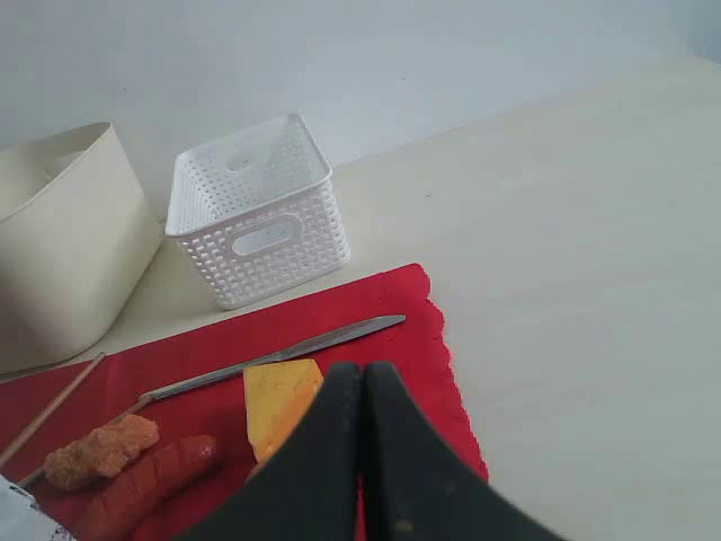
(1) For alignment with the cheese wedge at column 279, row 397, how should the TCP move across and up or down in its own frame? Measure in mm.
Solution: Shift 47 mm to the left and 130 mm down.
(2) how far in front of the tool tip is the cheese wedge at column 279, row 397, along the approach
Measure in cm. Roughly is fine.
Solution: Something like 19 cm.
